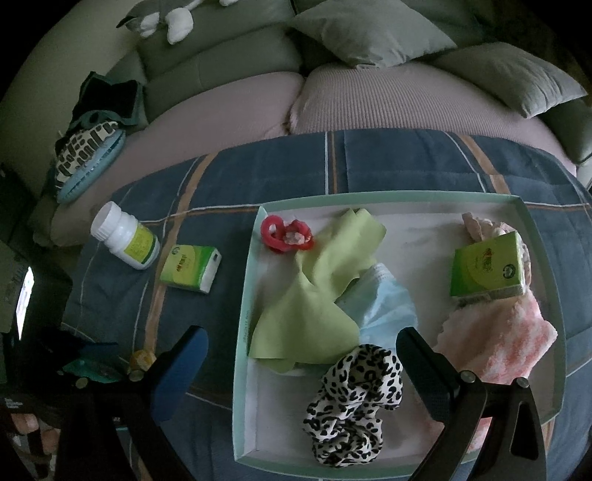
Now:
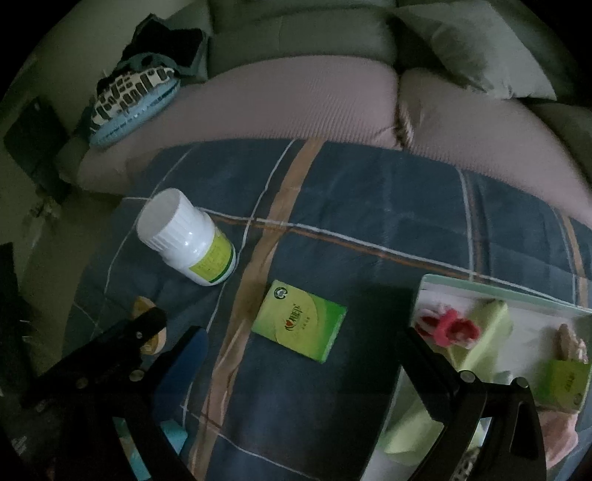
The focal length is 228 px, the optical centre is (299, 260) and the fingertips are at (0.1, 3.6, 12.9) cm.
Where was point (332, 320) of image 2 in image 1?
[204, 257]
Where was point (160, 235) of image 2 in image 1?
[101, 227]
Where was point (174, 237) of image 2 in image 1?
[110, 228]
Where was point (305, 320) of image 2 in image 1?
[188, 262]
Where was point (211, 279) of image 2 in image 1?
[142, 260]
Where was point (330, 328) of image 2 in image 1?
[203, 262]
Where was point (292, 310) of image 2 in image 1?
[181, 258]
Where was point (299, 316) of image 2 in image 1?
[184, 260]
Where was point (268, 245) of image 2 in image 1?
[176, 228]
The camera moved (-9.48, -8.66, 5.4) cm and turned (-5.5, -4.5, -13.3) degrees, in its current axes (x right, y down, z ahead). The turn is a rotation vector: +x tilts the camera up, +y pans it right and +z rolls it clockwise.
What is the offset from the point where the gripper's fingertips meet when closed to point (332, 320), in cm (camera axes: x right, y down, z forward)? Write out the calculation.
Match in image 1: (204, 257)
Lens distortion: small
Corrected for the turn = (204, 257) rotated by (5.5, 4.5, 13.3) degrees = (229, 216)
Parallax in y = 216 - 320 = -104 px
Pixels from centre = 216 - 260 = -44 px
Depth = (focal length * move down - pixels from centre * move ahead) / parallax = (228 * (-8.66) - (-44) * 5.4) / (-104) = (-1974.48 - (-237.6)) / (-104) = -1736.88 / (-104) = 16.7 cm
Right of the camera = (x - centre x) * depth / focal length = (332 - 299) * 16.7 / 228 = 2.4 cm
Down from the camera = (y - centre y) * depth / focal length = (320 - 260) * 16.7 / 228 = 4.4 cm
From the fingertips = (right, down, depth) - fingertips = (2.4, 4.4, 16.7) - (0.1, 3.6, 12.9) = (2.3, 0.8, 3.8) cm
Would closing now pinch that exact spot? no
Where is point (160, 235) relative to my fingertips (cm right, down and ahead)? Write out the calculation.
Match in image 1: (101, 227)
Lens distortion: too large to triangulate
Depth by eye: about 13.9 cm
Right of the camera: about -9.9 cm
Down from the camera: about -1.8 cm
From the fingertips = (right, down, depth) - fingertips = (-9.9, -1.8, 13.9) - (0.1, 3.6, 12.9) = (-10.0, -5.4, 1.0) cm
Would closing now pinch that exact spot? no
